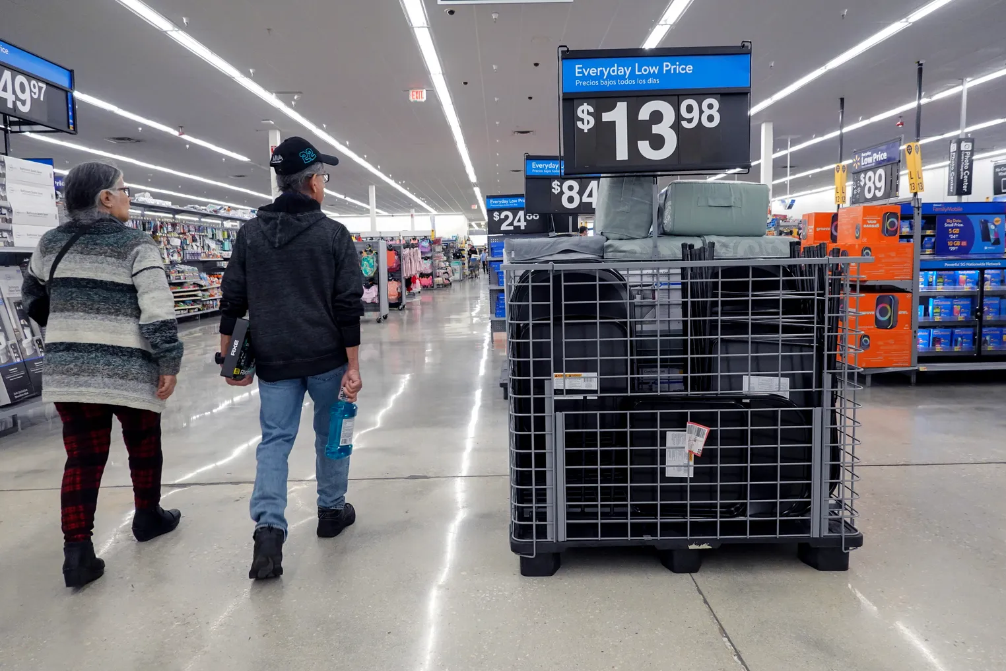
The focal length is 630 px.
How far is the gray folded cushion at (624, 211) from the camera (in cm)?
271.1
